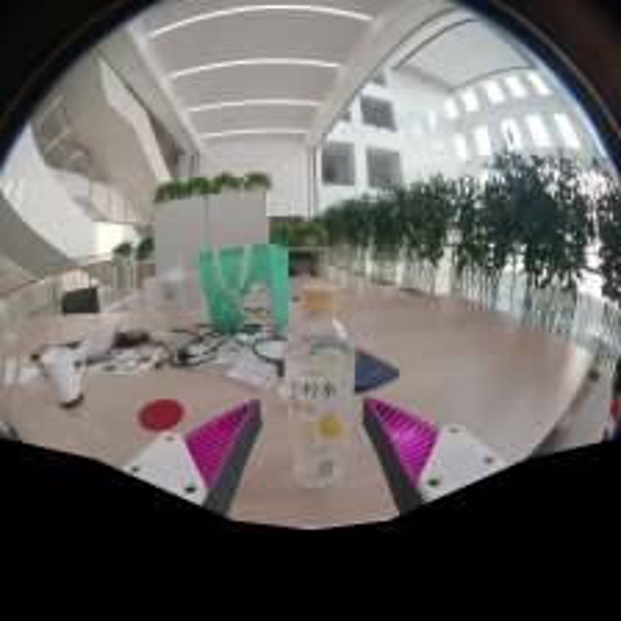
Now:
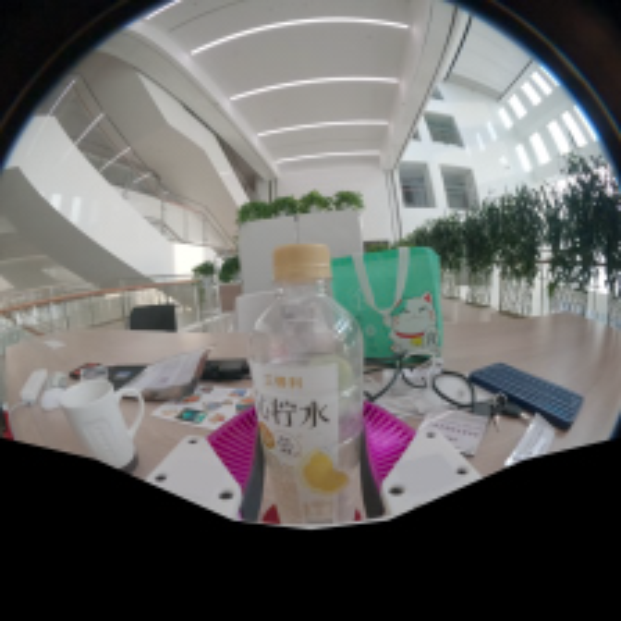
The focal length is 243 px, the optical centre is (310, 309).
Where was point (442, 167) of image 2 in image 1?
[368, 149]
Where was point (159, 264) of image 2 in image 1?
[83, 246]
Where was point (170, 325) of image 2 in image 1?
[94, 308]
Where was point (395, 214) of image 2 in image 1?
[312, 191]
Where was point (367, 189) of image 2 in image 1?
[288, 166]
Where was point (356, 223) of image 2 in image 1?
[263, 203]
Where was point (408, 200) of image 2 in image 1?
[329, 178]
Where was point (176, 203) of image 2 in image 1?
[101, 182]
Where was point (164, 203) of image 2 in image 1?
[92, 183]
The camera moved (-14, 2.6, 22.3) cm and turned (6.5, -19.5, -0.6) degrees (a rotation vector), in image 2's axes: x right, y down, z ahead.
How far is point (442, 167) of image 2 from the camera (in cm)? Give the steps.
In image 1: (368, 149)
Lens distortion: too large to triangulate
Depth by eye ≈ 535.5 cm
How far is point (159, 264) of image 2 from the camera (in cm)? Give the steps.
In image 1: (83, 246)
Lens distortion: too large to triangulate
Depth by eye ≈ 399.6 cm
